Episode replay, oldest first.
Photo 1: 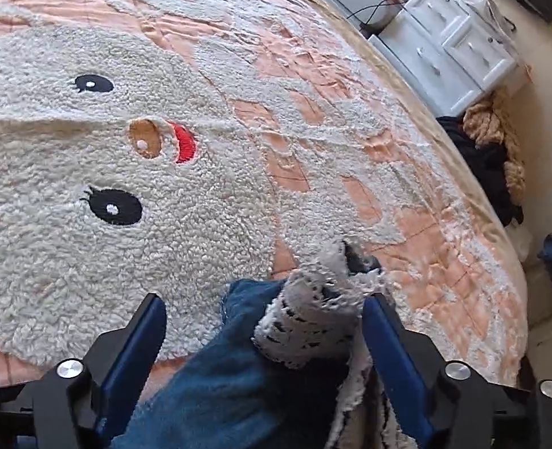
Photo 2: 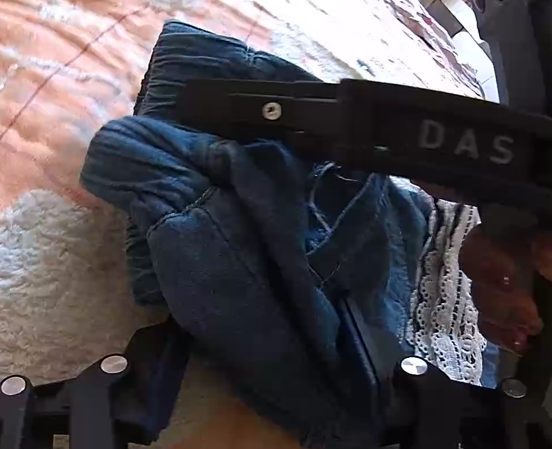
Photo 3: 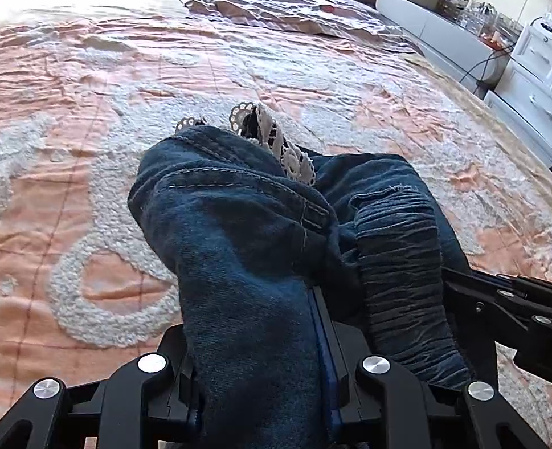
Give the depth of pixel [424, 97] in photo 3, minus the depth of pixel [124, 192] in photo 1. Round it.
45 cm.
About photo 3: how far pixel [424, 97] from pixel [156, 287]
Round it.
Roughly 63 cm.
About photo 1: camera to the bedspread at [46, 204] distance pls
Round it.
Roughly 15 cm.
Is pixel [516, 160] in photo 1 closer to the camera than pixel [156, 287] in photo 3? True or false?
False.
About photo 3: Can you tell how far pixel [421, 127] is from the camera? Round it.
Roughly 51 cm.
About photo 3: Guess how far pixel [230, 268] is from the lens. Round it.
Roughly 9 cm.
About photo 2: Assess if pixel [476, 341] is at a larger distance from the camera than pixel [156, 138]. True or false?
True.
